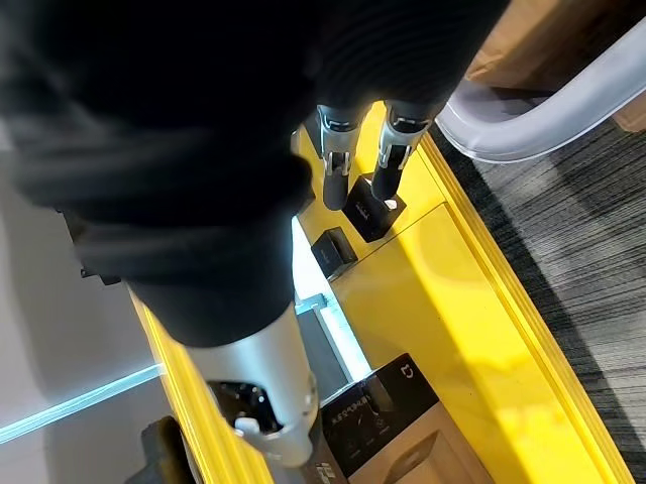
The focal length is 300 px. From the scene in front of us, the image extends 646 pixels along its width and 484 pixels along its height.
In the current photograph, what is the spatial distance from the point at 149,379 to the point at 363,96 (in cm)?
102.2

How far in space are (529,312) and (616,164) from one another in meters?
0.26

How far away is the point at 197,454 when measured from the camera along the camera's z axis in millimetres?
288

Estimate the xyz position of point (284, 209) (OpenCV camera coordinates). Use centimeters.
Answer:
(-0.6, -0.9, 6.6)

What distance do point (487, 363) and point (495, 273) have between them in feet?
0.52

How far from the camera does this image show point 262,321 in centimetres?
8.1

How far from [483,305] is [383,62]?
52.3 centimetres

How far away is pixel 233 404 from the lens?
9.8 cm

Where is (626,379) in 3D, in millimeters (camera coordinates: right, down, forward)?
(541, 221, 520)

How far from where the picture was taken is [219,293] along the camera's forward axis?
0.07 m

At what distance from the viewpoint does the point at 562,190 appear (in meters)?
0.53

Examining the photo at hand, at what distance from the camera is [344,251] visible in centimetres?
73.3

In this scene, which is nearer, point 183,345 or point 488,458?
point 183,345

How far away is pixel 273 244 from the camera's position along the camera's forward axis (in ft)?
0.23

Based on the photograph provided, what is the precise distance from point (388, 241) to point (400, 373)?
0.28m

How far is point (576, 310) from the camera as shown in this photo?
1.823 feet

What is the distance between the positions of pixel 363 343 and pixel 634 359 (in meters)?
0.51

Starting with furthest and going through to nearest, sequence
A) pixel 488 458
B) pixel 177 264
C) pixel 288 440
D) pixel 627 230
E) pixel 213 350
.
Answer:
pixel 488 458 > pixel 627 230 > pixel 288 440 > pixel 213 350 > pixel 177 264

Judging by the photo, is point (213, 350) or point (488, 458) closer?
point (213, 350)

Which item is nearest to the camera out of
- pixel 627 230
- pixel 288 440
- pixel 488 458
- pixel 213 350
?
pixel 213 350

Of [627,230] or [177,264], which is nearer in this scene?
[177,264]

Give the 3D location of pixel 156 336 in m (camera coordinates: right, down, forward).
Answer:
(-0.160, 0.086, 0.313)

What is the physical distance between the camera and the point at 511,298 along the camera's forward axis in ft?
1.65
